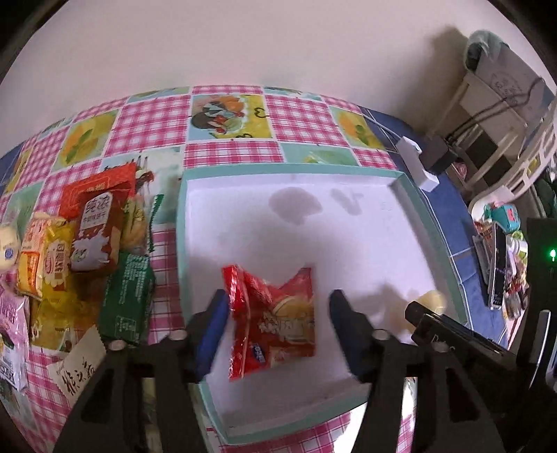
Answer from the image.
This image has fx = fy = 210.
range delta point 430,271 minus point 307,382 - 8 centimeters.
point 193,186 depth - 20 centimeters.
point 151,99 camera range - 25 centimeters.
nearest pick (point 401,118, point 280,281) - Point 280,281.
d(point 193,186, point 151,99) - 23 centimeters.
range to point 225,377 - 14 centimeters.
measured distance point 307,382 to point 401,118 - 64 centimeters.
